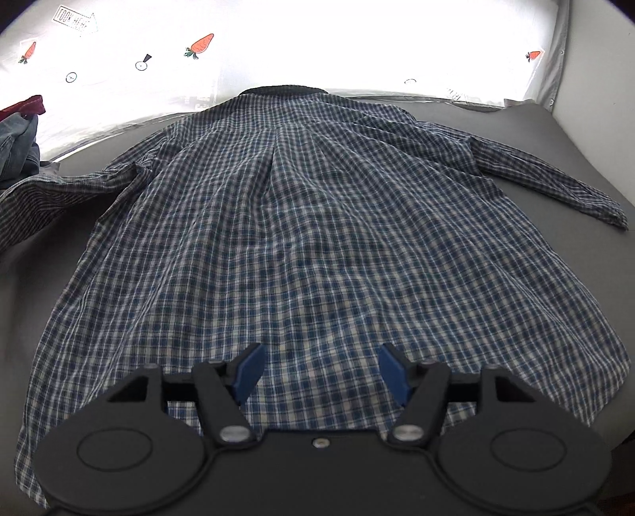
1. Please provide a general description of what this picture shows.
A checked long-sleeved shirt lies spread out on a grey surface in front of a black gripper, with a white sheet bearing small carrot drawings behind it and some other fabric at the left edge.
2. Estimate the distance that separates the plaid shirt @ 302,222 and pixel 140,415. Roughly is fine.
23 centimetres.
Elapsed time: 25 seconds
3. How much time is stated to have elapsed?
The stated elapsed time is 25 seconds.
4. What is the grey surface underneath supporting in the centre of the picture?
A checked shirt.
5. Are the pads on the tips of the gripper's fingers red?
No, they are blue.
